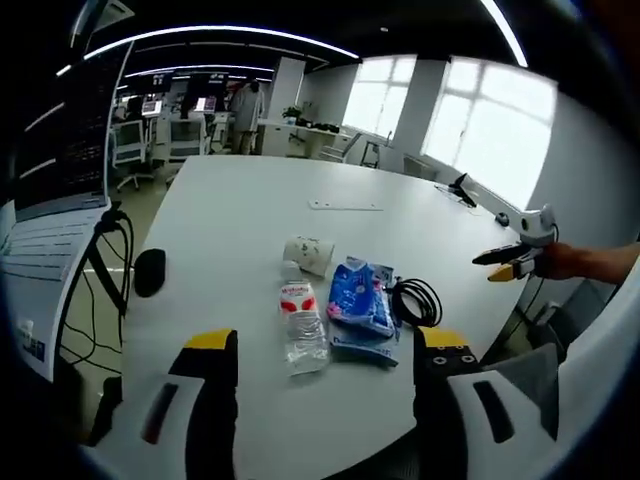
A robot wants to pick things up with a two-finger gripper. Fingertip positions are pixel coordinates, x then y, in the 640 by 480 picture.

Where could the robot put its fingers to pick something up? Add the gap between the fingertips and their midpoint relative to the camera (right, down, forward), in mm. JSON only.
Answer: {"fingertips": [[274, 328], [323, 319]], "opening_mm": 70, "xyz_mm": [-36, 114, 268]}

